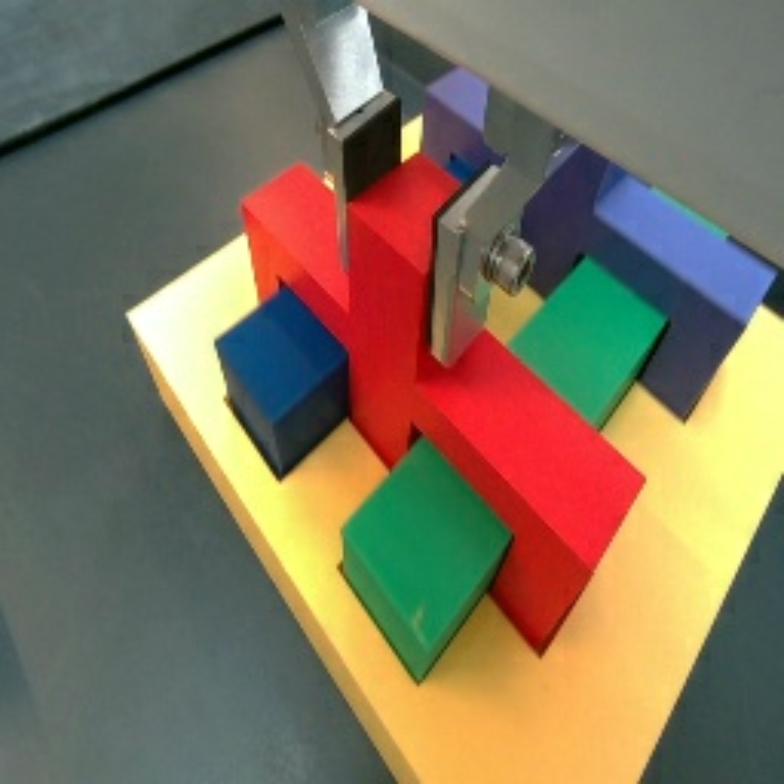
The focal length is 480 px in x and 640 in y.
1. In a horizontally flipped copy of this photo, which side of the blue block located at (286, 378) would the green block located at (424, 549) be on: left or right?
left
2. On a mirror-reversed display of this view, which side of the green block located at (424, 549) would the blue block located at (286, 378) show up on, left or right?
right
